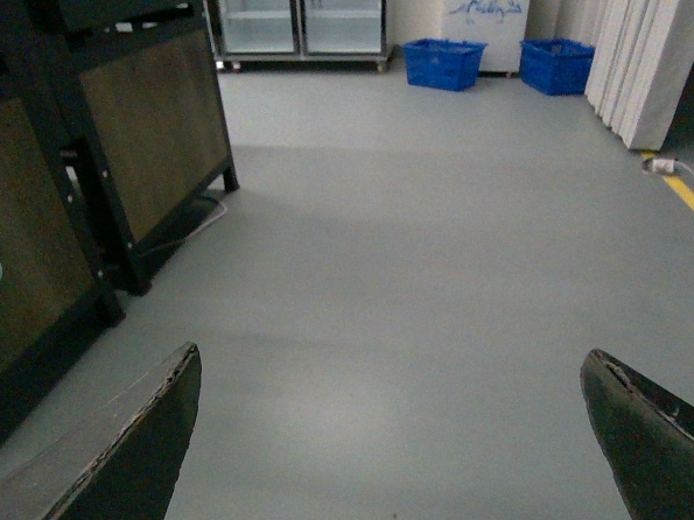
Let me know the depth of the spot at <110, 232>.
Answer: Depth: 110.8 cm.
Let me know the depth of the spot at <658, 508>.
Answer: Depth: 7.8 cm.
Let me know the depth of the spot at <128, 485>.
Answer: Depth: 7.3 cm.
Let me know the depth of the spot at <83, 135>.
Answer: Depth: 98.5 cm.
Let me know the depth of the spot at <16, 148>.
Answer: Depth: 83.3 cm.
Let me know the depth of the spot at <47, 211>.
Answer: Depth: 90.9 cm.
